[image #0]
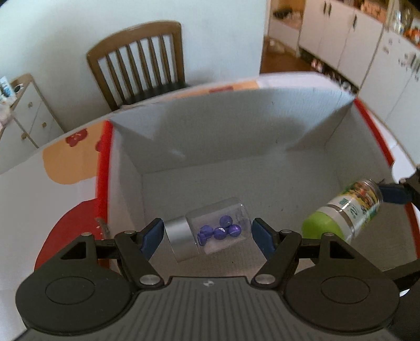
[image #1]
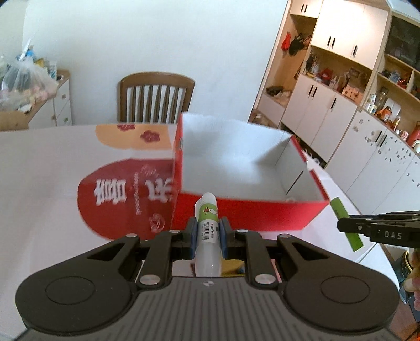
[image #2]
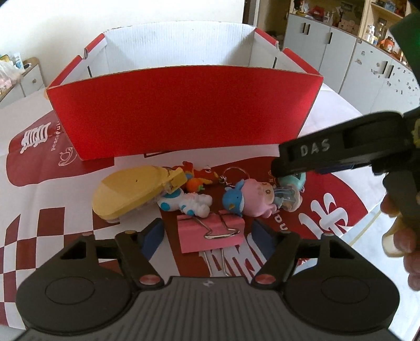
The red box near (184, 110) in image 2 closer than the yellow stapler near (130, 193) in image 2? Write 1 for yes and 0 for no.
0
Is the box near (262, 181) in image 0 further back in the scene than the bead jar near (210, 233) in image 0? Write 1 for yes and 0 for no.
1
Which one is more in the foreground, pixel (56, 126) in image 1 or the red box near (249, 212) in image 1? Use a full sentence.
For pixel (56, 126) in image 1 versus the red box near (249, 212) in image 1, closer to the camera is the red box near (249, 212) in image 1.
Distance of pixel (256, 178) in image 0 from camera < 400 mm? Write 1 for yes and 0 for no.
1
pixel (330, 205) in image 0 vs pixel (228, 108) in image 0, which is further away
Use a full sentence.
Between pixel (330, 205) in image 0 and pixel (228, 108) in image 0, the one lying at greater depth is pixel (228, 108) in image 0.
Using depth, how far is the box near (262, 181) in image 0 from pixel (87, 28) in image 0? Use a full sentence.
Measured point to point, the box near (262, 181) in image 0 and pixel (87, 28) in image 0 are 933 mm apart.
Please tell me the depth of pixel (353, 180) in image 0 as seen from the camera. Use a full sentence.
Measured from the camera, pixel (353, 180) in image 0 is 204 mm away.
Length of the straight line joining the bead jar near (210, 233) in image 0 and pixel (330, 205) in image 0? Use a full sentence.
The bead jar near (210, 233) in image 0 and pixel (330, 205) in image 0 sit about 101 mm from each other.
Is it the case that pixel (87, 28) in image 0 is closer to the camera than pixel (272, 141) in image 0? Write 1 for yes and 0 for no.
0
